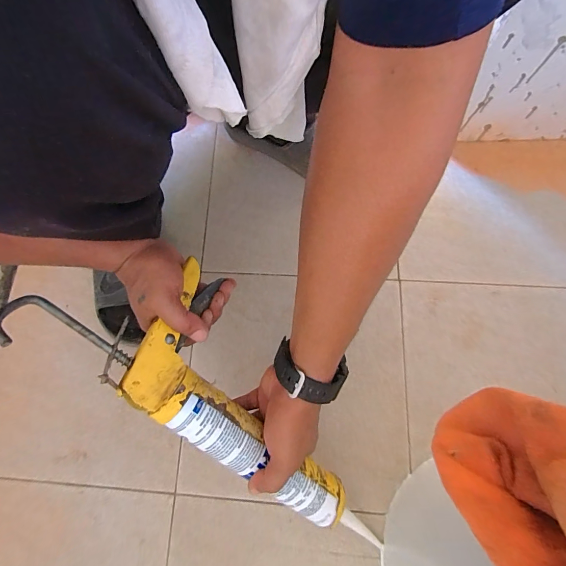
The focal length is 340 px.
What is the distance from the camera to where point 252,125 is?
261mm

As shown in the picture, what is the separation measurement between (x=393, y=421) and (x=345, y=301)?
0.29 m

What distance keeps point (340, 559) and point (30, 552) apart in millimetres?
398

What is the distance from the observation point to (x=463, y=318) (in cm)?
49.9

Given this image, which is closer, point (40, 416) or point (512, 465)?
point (512, 465)

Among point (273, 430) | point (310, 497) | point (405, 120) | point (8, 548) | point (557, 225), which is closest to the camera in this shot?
point (405, 120)

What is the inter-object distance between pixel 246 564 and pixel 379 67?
539 millimetres

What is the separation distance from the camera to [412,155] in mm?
202

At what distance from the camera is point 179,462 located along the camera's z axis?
1.506 ft

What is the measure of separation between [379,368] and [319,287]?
10.82 inches

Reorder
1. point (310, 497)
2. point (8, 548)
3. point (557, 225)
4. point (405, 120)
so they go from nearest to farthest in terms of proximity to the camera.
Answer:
point (405, 120), point (310, 497), point (8, 548), point (557, 225)

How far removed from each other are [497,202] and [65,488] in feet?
2.44

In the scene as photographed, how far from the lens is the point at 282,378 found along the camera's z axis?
310mm

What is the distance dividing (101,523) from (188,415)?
11.43 inches

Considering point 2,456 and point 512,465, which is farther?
point 2,456

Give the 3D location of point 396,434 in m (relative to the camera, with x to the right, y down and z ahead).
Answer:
(0.147, 0.197, 0.468)

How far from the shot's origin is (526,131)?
55.3 cm

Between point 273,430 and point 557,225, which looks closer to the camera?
point 273,430

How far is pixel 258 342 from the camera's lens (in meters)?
0.49

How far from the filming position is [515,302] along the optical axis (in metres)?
0.50

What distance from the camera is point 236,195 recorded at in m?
0.55

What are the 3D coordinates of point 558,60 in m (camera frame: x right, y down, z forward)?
(0.339, -0.278, 0.430)

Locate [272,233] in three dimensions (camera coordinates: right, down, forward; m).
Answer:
(-0.019, -0.080, 0.526)
